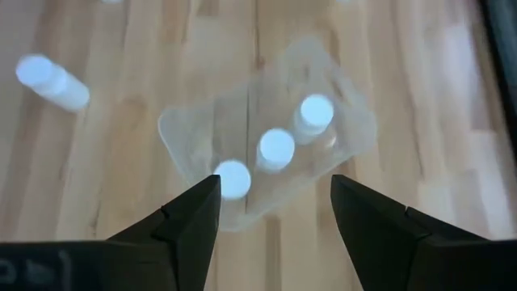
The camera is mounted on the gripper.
Input: Could you work out the 3D offset from the gripper's fingertips to the bottle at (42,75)? Three numbers please, in inches, along the camera axes: x right, y down, z forward.
Output: (-9.5, -3.7, 6.8)
